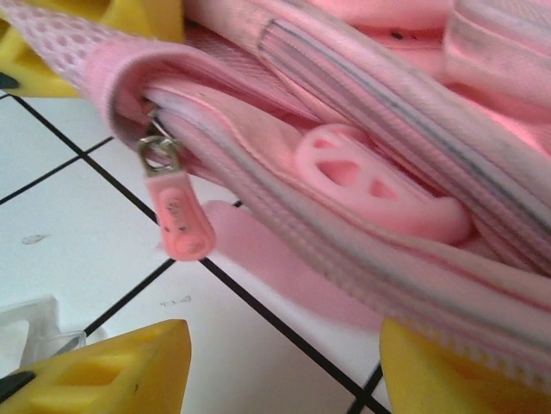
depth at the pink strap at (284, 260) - 160 mm
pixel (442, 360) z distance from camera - 66 mm
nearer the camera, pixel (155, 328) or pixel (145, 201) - pixel (155, 328)
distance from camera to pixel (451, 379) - 60 mm
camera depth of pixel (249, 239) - 167 mm
